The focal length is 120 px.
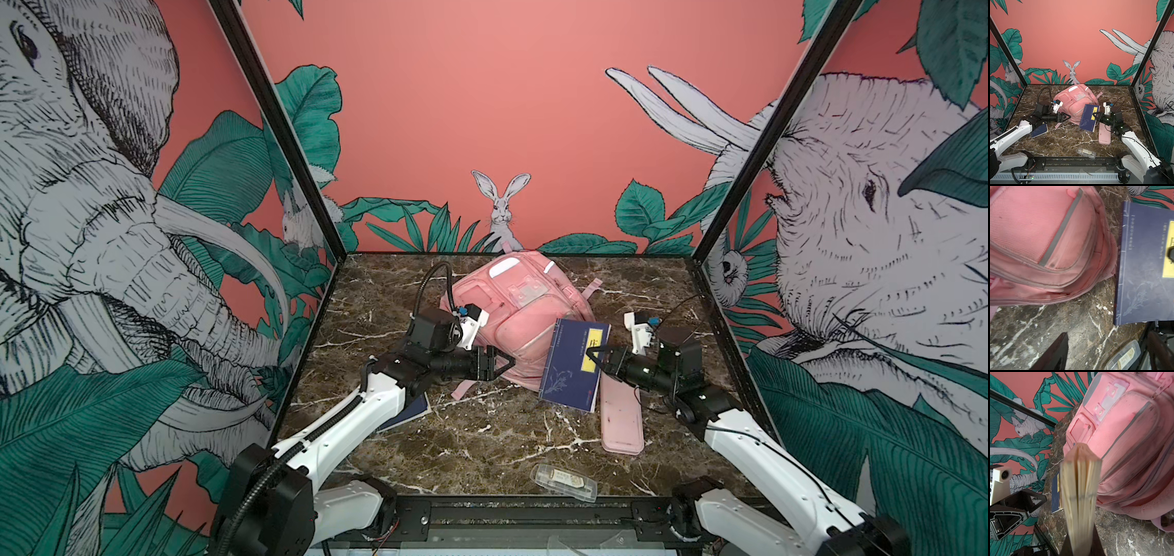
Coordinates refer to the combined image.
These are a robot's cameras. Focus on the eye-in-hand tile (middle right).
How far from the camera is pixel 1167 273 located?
0.18 metres

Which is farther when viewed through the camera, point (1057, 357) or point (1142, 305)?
point (1142, 305)

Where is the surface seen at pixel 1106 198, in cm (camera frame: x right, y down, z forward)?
(9.3, -28.5, 42.9)

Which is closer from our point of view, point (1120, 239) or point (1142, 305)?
point (1120, 239)

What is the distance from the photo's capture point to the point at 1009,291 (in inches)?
7.66

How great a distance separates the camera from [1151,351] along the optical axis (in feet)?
0.27

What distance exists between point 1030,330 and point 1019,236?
0.476ft

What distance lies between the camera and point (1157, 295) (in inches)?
7.47

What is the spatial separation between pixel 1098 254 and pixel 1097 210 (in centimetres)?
11.5

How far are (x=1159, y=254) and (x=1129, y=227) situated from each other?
7.1 cm

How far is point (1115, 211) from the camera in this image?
17.55 inches

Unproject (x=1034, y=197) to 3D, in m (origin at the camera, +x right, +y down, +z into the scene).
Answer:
(-0.079, -0.130, 0.219)

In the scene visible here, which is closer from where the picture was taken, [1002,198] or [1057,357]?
[1057,357]

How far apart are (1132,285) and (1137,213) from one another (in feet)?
0.34

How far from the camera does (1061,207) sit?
246 mm

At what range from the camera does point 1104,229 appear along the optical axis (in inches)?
11.85

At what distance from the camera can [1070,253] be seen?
231 millimetres

